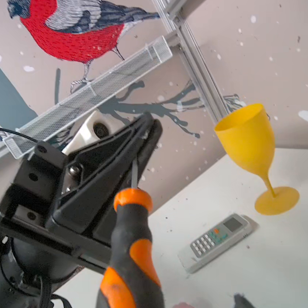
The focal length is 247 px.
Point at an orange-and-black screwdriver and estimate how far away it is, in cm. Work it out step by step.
Pixel: (128, 275)
Opposite edges: (99, 289), (161, 289)
Size in the image = 161 - 99 = 62 px
Actual size ~ 2.3 cm
Depth = focal length * actual size / size in the image = 247 * 2.3 / 62 = 9.2 cm
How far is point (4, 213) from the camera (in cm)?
14.6
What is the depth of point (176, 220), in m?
0.59
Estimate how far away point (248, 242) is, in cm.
40.8
